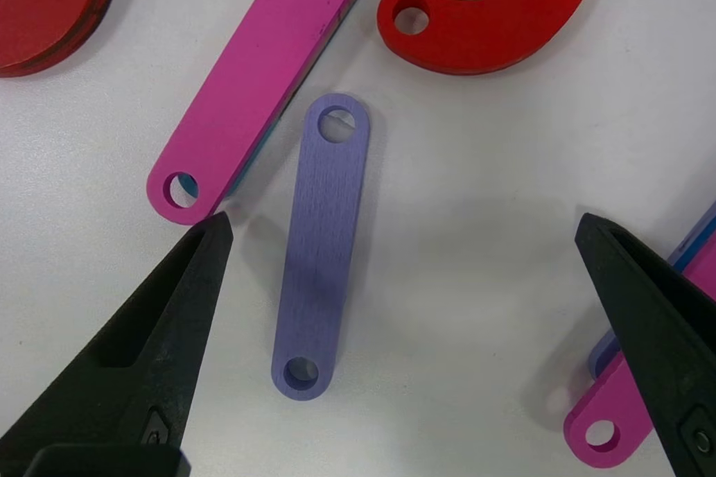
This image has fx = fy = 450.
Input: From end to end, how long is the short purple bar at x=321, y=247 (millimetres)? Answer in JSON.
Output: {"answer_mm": 88}
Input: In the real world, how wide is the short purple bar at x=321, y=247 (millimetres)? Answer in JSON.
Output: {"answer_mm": 19}
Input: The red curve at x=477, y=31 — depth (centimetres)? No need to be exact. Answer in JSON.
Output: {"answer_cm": 12}
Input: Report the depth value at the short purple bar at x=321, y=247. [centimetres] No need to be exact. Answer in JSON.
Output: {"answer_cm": 13}
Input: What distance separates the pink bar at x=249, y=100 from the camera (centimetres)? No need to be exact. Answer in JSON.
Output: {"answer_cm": 12}
